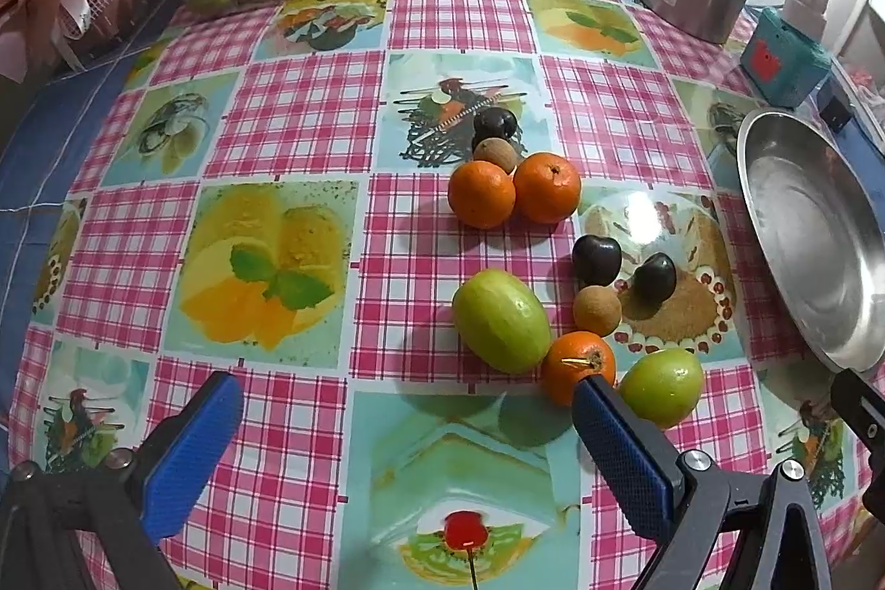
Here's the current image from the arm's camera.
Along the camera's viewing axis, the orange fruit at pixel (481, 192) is 196 millimeters out.
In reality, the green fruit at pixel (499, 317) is 49 millimeters wide.
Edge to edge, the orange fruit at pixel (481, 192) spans 35 millimeters.
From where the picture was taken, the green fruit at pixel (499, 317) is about 166 millimeters away.
